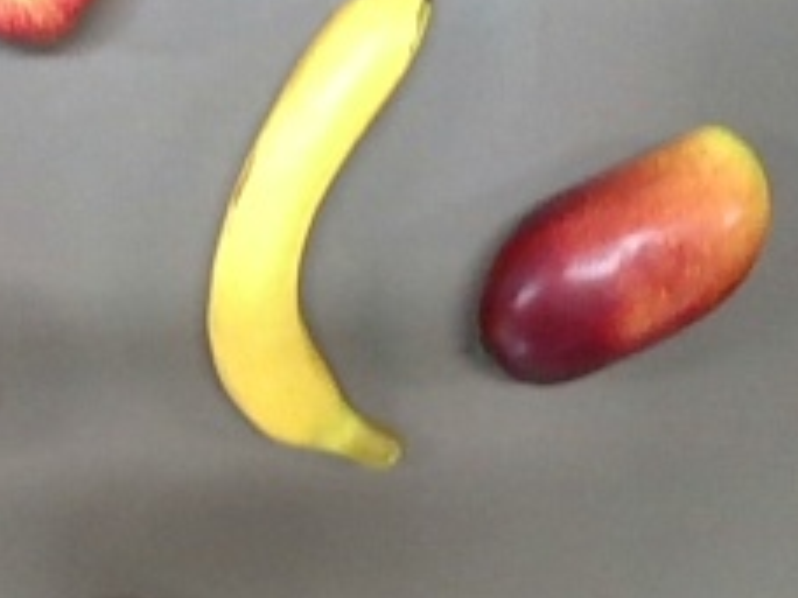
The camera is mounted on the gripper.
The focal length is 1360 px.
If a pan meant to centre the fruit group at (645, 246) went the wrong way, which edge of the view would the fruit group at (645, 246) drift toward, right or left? right
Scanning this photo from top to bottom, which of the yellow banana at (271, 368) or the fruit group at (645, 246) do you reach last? the yellow banana
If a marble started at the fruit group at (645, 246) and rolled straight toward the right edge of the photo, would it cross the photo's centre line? no
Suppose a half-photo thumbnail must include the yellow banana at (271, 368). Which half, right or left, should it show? left
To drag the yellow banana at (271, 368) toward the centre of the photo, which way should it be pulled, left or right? right
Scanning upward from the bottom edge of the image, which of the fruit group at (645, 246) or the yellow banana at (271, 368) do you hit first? the yellow banana
